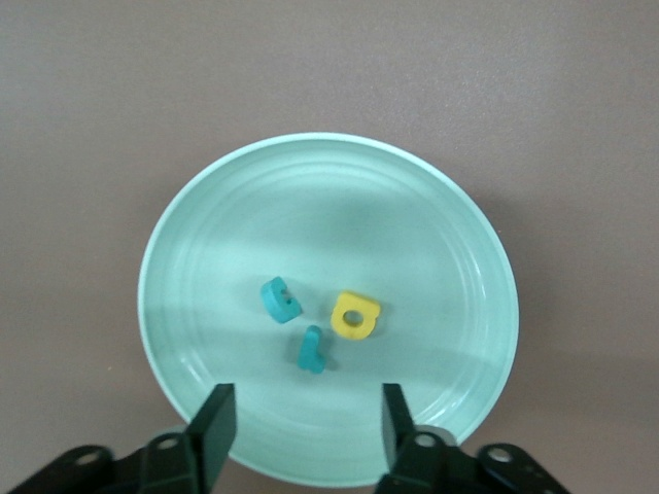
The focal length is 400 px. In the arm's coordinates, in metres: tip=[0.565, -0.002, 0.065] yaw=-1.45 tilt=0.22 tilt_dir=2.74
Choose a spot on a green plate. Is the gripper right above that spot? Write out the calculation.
Green plate: pixel (432, 205)
Going straight down, the gripper lands at: (327, 327)
Offset right in the image ≈ 0.055 m
Offset up in the image ≈ 0.071 m
Image right, in the arm's axes = (cos(yaw), sin(yaw)) = (cos(-1.45), sin(-1.45)) = (0.121, -0.993)
Image up, in the arm's axes = (-sin(yaw), cos(yaw)) = (0.993, 0.121)
Move = offset right × image right + offset up × image up = 0.055 × (0.121, -0.993) + 0.071 × (0.993, 0.121) = (0.077, -0.046) m
Goal = tip + move = (0.565, -0.002) + (0.077, -0.046) = (0.642, -0.048) m
Distance to move = √(0.077² + (-0.046)²) = 0.090 m
Lined up (within 0.02 m)? 0.090 ≥ 0.02, so no
